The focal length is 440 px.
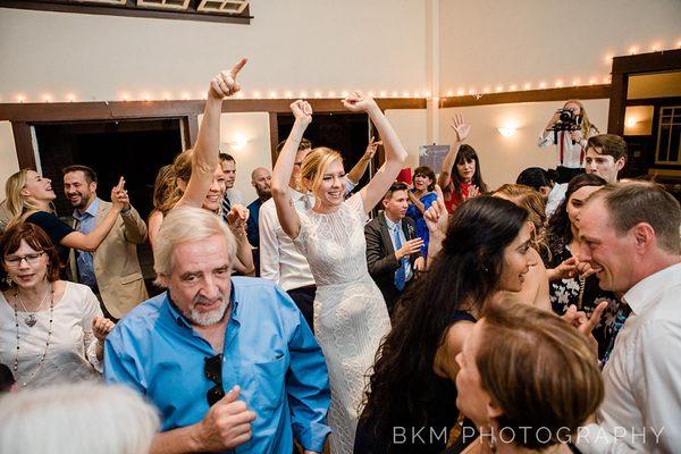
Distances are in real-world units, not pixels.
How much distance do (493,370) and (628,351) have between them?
1.92 feet

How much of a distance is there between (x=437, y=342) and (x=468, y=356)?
0.35 m

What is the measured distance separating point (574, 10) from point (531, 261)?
5.33m

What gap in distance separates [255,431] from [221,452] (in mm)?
126

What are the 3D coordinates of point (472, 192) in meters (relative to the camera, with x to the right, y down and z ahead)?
(1.36, -0.36, 4.51)

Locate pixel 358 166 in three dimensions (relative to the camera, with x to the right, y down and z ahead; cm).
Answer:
(15, -52, 374)

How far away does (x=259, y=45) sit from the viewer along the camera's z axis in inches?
236

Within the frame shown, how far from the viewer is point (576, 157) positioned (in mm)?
4531

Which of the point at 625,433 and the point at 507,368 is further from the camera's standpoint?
the point at 625,433

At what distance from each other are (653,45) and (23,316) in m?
6.43

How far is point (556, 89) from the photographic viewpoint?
603 centimetres

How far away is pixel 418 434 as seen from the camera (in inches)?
53.7

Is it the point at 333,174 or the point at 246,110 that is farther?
the point at 246,110

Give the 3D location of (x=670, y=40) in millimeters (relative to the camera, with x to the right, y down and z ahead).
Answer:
(3728, -2111, 4949)

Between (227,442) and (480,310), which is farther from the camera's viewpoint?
(480,310)

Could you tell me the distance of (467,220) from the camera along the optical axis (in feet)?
4.84

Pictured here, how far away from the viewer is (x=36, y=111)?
4.82 meters

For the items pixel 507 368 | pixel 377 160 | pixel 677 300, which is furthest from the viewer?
pixel 377 160

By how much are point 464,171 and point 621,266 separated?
3267 mm

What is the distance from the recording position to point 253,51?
5.96m

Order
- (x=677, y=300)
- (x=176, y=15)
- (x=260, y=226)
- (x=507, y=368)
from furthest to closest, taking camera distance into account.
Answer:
(x=176, y=15) → (x=260, y=226) → (x=677, y=300) → (x=507, y=368)

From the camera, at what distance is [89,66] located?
501 centimetres

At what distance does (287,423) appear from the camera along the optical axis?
1556 mm
